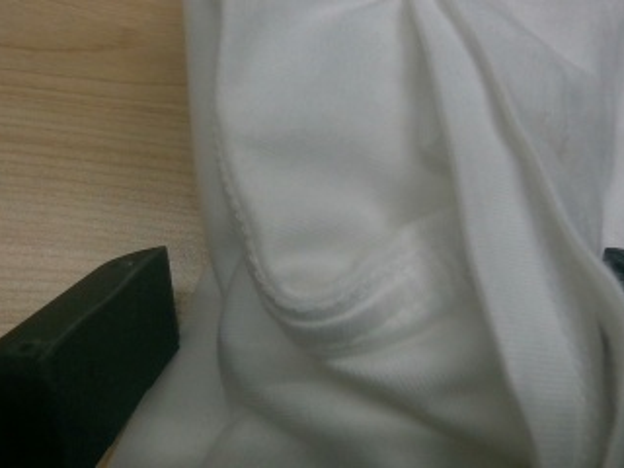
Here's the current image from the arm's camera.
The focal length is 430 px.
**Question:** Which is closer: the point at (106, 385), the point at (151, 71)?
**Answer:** point at (106, 385)

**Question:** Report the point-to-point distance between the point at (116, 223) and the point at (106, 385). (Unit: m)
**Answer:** 0.052

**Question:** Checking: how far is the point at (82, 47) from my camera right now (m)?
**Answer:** 0.127

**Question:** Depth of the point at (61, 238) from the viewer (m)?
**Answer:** 0.105

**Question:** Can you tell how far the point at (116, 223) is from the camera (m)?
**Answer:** 0.108

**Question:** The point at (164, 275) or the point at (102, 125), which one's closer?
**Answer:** point at (164, 275)

